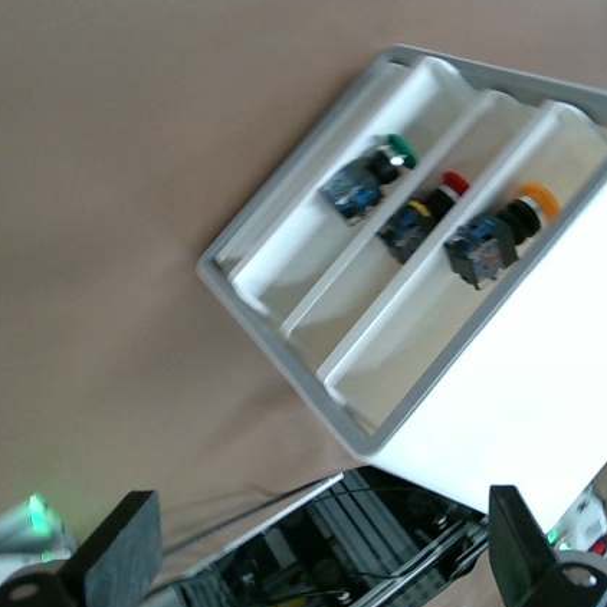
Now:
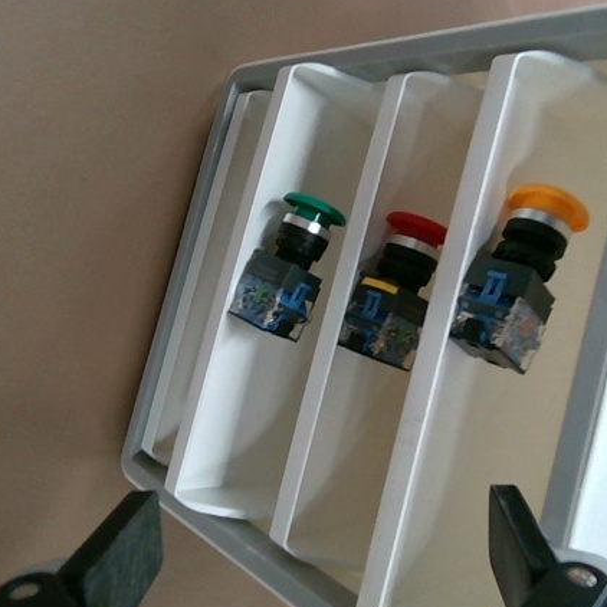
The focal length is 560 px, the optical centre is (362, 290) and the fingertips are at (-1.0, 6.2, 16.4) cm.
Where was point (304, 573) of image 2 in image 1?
[292, 352]
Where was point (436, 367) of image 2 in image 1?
[427, 257]
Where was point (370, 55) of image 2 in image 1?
[480, 70]
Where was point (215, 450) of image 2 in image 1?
[266, 272]
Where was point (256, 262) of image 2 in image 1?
[350, 166]
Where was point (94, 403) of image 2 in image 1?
[201, 213]
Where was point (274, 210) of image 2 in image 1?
[375, 140]
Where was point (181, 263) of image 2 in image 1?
[299, 151]
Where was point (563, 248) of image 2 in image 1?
[536, 230]
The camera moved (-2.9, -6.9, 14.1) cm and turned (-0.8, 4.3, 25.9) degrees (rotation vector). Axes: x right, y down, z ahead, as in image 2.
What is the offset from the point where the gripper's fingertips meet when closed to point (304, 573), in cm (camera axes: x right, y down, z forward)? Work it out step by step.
Same point in image 1: (292, 352)
Lens distortion: small
With the camera's turn undone = (292, 352) rotated by (0.8, -4.3, -25.9) degrees = (283, 379)
Parallax in y = 379 − 573 = -194 px
Pixels from centre = 379 − 290 = 89 px
Depth = (focal length × move down − pixels from centre × move ahead) ÷ parallax = (560 × (-6.9) − 89 × 14.1) ÷ (-194) = (-3864 − 1254.9) ÷ (-194) = -5118.9 ÷ (-194) = 26.4 cm
Right of the camera = (x − centre x) × depth ÷ focal length = (304 − 362) × 26.4 ÷ 560 = -2.7 cm
Down from the camera = (y − centre y) × depth ÷ focal length = (573 − 290) × 26.4 ÷ 560 = 13.3 cm
Offset = (right, down, depth) − fingertips = (-2.7, 13.3, 26.4) − (-1.0, 6.2, 16.4) = (-1.7, 7.1, 10.0) cm
Would closing now pinch that exact spot? no
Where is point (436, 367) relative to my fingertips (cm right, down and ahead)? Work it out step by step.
Same point in image 1: (427, 257)
Lens distortion: small
With the camera's turn undone = (427, 257) rotated by (0.8, -4.3, -25.9) degrees = (364, 234)
Parallax in y = 234 − 367 = -133 px
Pixels from centre = 234 − 290 = -56 px
Depth = (focal length × move down − pixels from centre × move ahead) ÷ parallax = (560 × (-6.9) − (-56) × 14.1) ÷ (-133) = (-3864 − (-789.6)) ÷ (-133) = -3074.4 ÷ (-133) = 23.1 cm
Right of the camera = (x − centre x) × depth ÷ focal length = (436 − 362) × 23.1 ÷ 560 = 3.1 cm
Down from the camera = (y − centre y) × depth ÷ focal length = (367 − 290) × 23.1 ÷ 560 = 3.2 cm
Offset = (right, down, depth) − fingertips = (3.1, 3.2, 23.1) − (-1.0, 6.2, 16.4) = (4.1, -3.0, 6.7) cm
Would closing now pinch that exact spot? no
